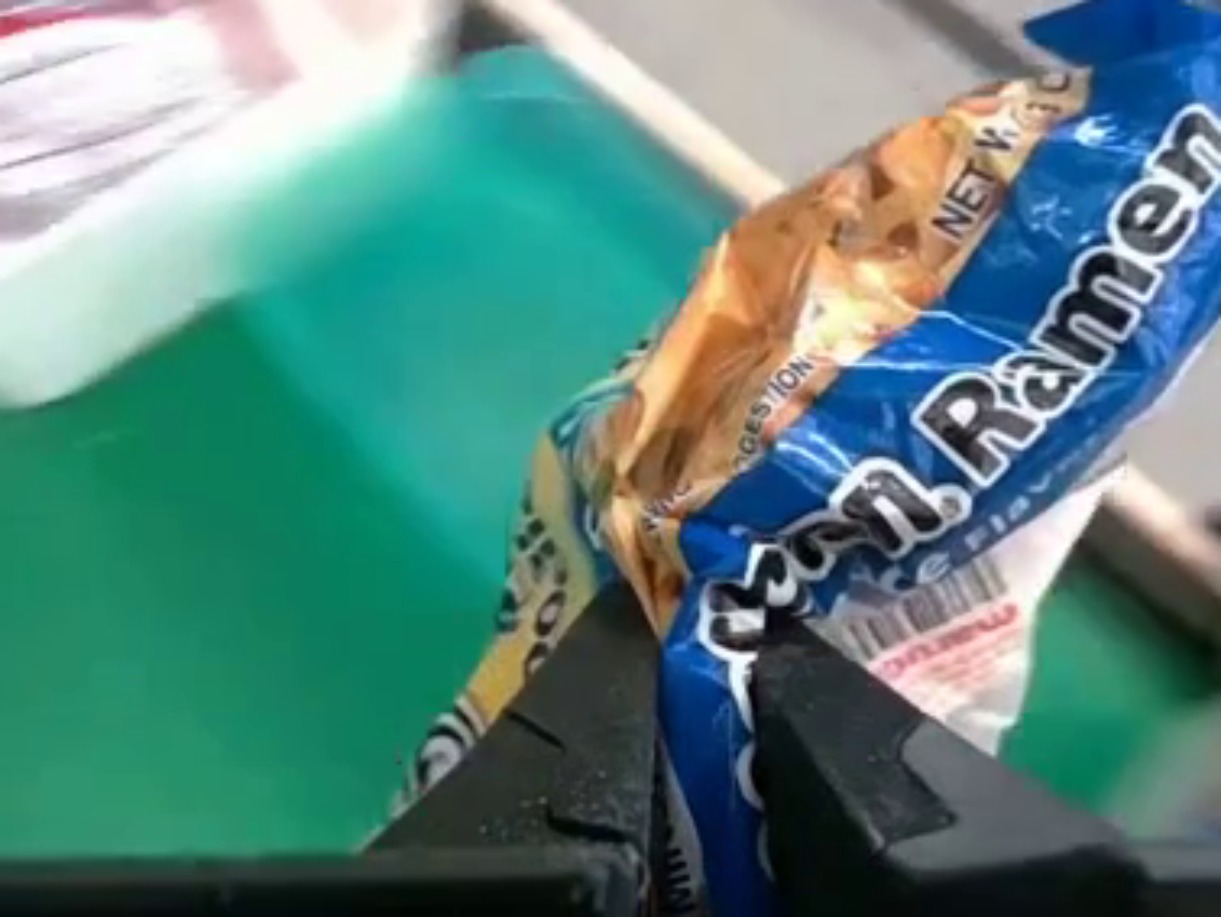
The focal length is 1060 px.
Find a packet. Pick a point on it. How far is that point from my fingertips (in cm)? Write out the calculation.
Where the fingertips would meet: at (703, 647), depth ~ 10.9 cm
Packet: at (827, 464), depth ~ 9.1 cm
Forward = object depth - fingertip depth = 9.1 - 10.9 = -1.8 cm
Right of the fingertips ~ 0.9 cm
Down from the fingertips ~ -1.9 cm
Straight-line distance = sqrt(forward**2 + right**2 + down**2) = sqrt((-1.8)**2 + 0.9**2 + (-1.9)**2) = 2.8 cm
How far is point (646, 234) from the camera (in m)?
0.377
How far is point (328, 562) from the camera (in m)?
0.336
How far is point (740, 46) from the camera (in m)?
1.555
